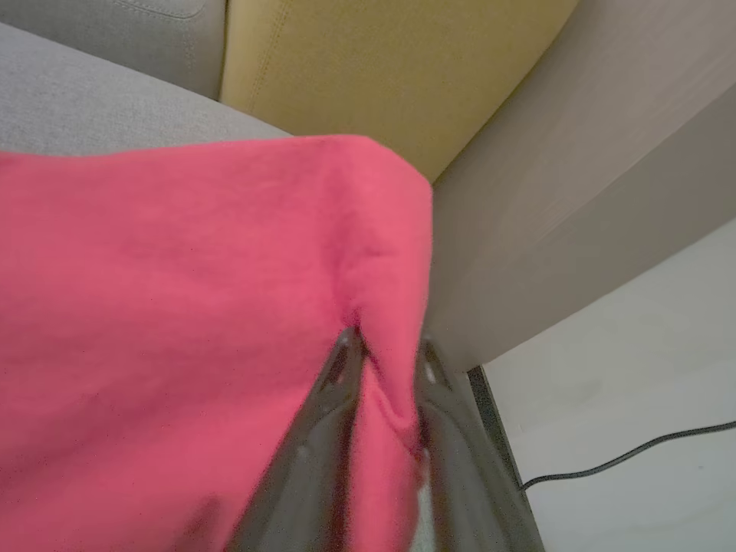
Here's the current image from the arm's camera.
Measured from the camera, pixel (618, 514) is 518 millimeters away.
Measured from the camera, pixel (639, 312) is 545 millimeters away.
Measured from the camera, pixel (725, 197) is 429 millimeters away.
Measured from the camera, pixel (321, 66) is 407 millimeters away.
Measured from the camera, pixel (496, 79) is 451 millimeters away.
